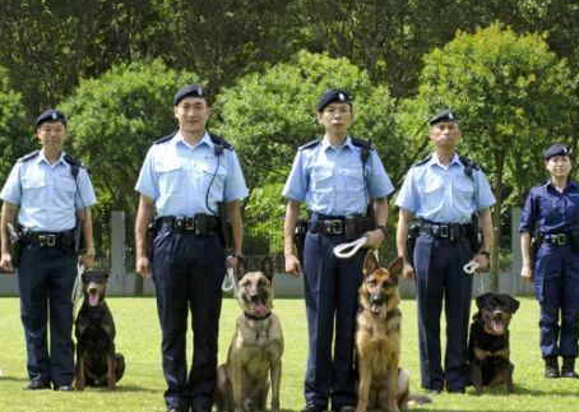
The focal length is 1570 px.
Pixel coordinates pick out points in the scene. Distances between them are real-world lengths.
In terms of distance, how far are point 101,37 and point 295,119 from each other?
33.9ft

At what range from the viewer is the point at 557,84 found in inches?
1795

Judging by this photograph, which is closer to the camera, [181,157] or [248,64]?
[181,157]

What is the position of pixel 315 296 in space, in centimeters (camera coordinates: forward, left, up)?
(1160, -19, -67)

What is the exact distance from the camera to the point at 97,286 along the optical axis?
44.2ft

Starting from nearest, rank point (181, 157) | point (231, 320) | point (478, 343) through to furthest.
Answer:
point (181, 157), point (478, 343), point (231, 320)

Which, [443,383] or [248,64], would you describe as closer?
[443,383]

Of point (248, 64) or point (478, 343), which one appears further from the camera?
point (248, 64)

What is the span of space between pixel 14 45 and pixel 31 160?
3652cm

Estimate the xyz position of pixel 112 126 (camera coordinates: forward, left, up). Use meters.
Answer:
(45.62, 5.14, 2.30)

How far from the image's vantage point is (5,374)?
15.5 meters

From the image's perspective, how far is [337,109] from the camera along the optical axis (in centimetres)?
1143

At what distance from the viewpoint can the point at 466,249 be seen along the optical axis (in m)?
13.2

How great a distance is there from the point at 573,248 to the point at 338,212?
4168 mm

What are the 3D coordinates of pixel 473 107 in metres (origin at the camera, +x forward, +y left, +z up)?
(44.69, -5.24, 2.79)

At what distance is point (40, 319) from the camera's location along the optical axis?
13.4 meters

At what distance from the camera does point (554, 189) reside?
49.3ft

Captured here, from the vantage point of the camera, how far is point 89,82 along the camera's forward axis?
1836 inches

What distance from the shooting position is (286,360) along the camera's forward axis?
1743 centimetres

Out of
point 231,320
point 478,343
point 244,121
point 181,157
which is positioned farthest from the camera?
point 244,121

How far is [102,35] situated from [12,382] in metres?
38.0

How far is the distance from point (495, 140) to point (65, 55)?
14.5 metres

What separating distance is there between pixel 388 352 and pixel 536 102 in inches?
1347
